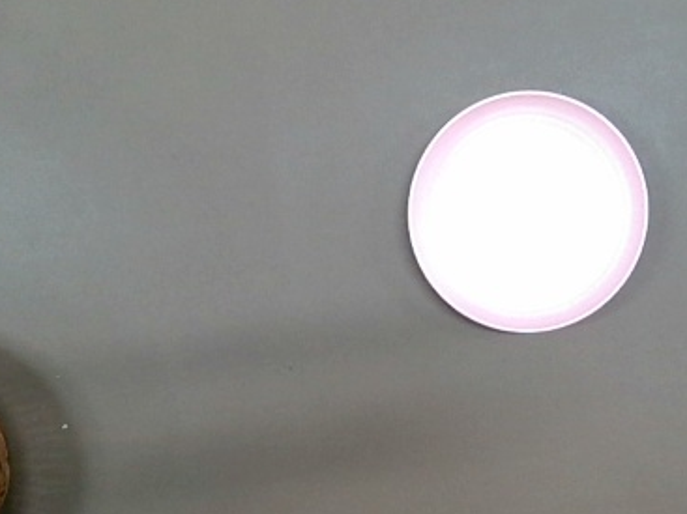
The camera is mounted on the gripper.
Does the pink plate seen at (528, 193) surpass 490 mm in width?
no

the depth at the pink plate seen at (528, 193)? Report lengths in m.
0.609 m

